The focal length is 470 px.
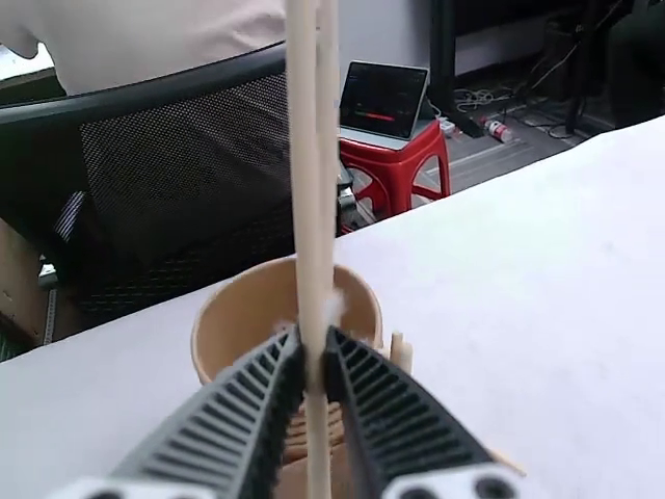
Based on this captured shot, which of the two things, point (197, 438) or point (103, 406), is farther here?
point (103, 406)

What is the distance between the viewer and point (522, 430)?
1.055 ft

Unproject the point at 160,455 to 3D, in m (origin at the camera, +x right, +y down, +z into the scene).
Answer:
(-0.030, 0.039, 0.087)

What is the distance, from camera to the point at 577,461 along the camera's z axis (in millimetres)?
304

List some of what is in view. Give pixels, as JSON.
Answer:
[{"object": "cup", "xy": [234, 318]}]

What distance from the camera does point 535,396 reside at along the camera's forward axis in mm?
338

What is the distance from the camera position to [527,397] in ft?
1.11

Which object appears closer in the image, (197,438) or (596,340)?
(197,438)

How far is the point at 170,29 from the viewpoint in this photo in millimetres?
578

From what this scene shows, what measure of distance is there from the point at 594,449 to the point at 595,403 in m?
0.03

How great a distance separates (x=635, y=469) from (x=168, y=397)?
12.89 inches

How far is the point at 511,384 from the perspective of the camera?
34.7cm

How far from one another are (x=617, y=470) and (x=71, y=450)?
1.230ft

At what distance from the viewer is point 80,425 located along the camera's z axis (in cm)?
36.2

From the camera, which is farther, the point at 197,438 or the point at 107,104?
the point at 107,104

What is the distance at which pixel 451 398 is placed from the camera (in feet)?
1.14

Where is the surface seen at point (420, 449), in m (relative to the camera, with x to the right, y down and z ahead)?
(0.019, 0.039, 0.091)
